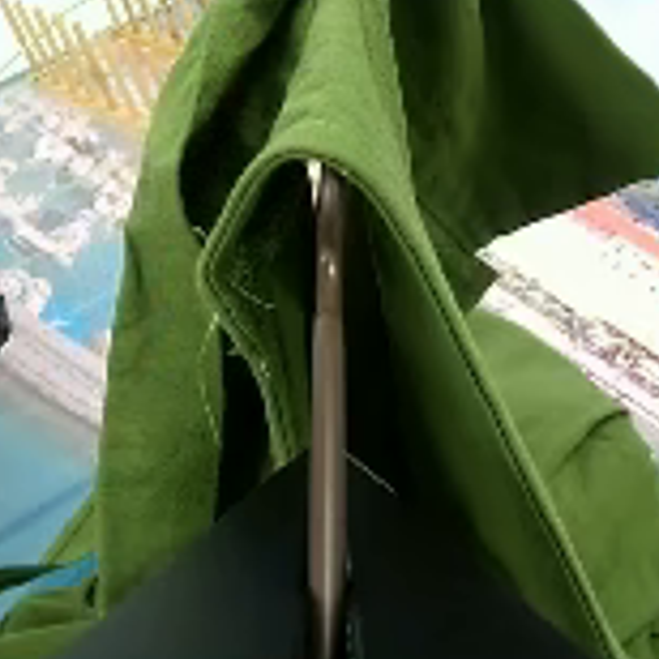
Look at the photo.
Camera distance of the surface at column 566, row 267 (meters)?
0.630 m
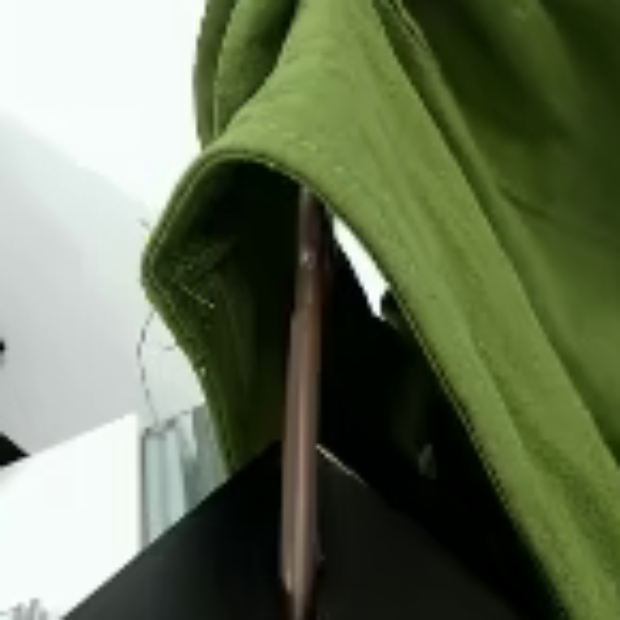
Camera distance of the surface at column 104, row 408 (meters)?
1.231 m
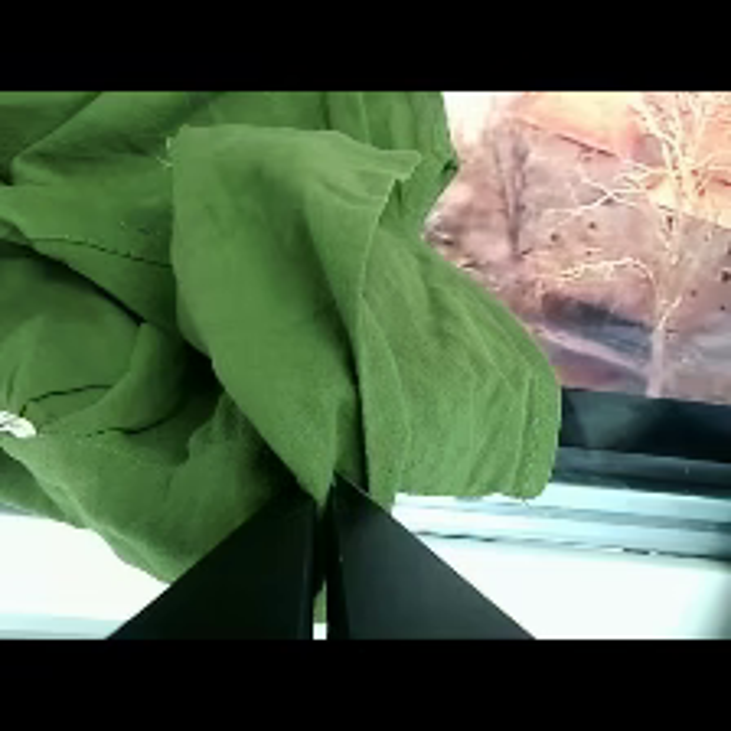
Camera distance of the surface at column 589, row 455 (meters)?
0.456 m
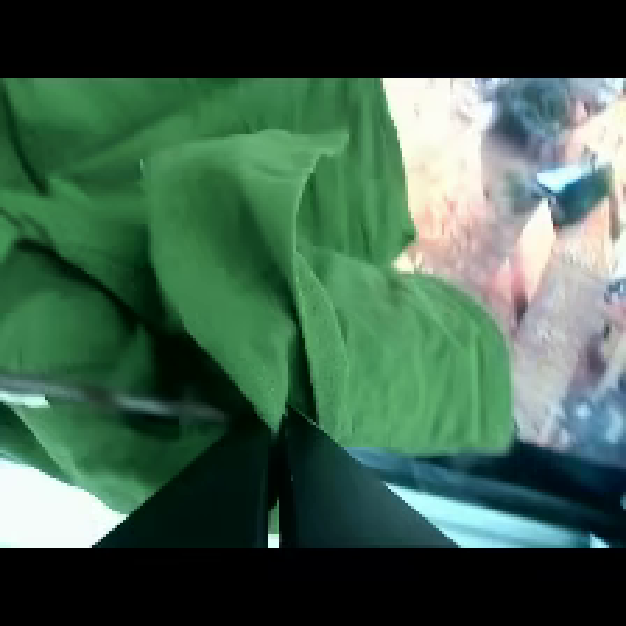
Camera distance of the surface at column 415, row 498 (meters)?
0.491 m
